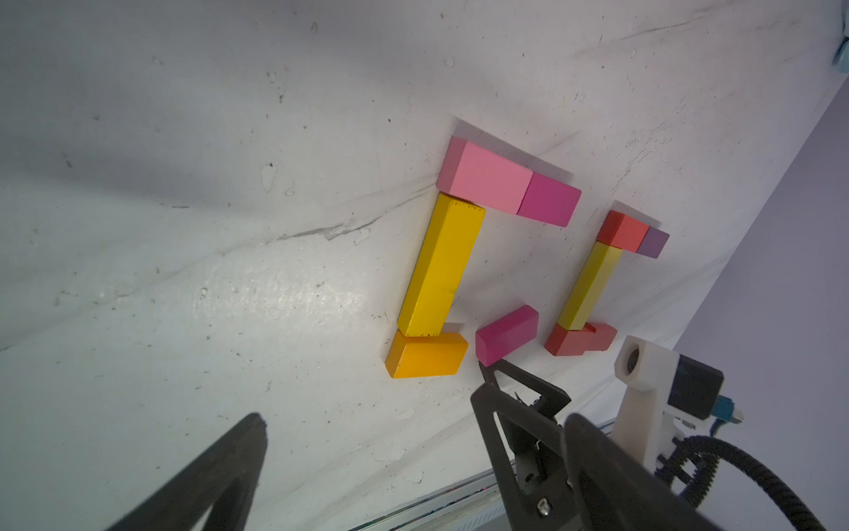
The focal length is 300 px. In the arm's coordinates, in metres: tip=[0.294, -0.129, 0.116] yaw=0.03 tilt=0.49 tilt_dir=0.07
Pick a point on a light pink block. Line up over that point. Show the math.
Light pink block: at (487, 179)
Where the gripper would land: (335, 283)
Gap right in the picture ≈ 0.093 m
Gap up in the picture ≈ 0.050 m
Picture right, in the arm's axes = (cos(yaw), sin(yaw)) = (cos(0.03), sin(0.03)) = (1.000, 0.030)
Picture up, in the arm's axes = (-sin(yaw), cos(yaw)) = (-0.030, 1.000)
Move = gap right × picture right + gap up × picture up = 0.093 × (1.000, 0.030) + 0.050 × (-0.030, 1.000) = (0.091, 0.053) m
Target = tip + move = (0.294, -0.129) + (0.091, 0.053) = (0.385, -0.076) m
Distance to move = √(0.091² + 0.053²) = 0.105 m
Lined up already (within 0.02 m)? 0.105 ≥ 0.02, so no
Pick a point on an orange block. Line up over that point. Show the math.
Orange block: at (427, 354)
Where the gripper would land: (335, 283)
Gap right in the picture ≈ 0.055 m
Gap up in the picture ≈ -0.064 m
Picture right, in the arm's axes = (cos(yaw), sin(yaw)) = (cos(0.03), sin(0.03)) = (1.000, 0.030)
Picture up, in the arm's axes = (-sin(yaw), cos(yaw)) = (-0.030, 1.000)
Move = gap right × picture right + gap up × picture up = 0.055 × (1.000, 0.030) + (-0.064) × (-0.030, 1.000) = (0.057, -0.062) m
Target = tip + move = (0.294, -0.129) + (0.057, -0.062) = (0.351, -0.191) m
Distance to move = √(0.057² + (-0.062)²) = 0.084 m
Lined up already (within 0.02 m)? 0.084 ≥ 0.02, so no
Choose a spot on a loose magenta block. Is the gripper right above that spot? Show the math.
Loose magenta block: at (505, 332)
Where the gripper would land: (335, 283)
Gap right in the picture ≈ 0.135 m
Gap up in the picture ≈ -0.077 m
Picture right, in the arm's axes = (cos(yaw), sin(yaw)) = (cos(0.03), sin(0.03)) = (1.000, 0.030)
Picture up, in the arm's axes = (-sin(yaw), cos(yaw)) = (-0.030, 1.000)
Move = gap right × picture right + gap up × picture up = 0.135 × (1.000, 0.030) + (-0.077) × (-0.030, 1.000) = (0.137, -0.073) m
Target = tip + move = (0.294, -0.129) + (0.137, -0.073) = (0.431, -0.202) m
Distance to move = √(0.137² + (-0.073)²) = 0.155 m
Lined up (within 0.02 m)? 0.155 ≥ 0.02, so no
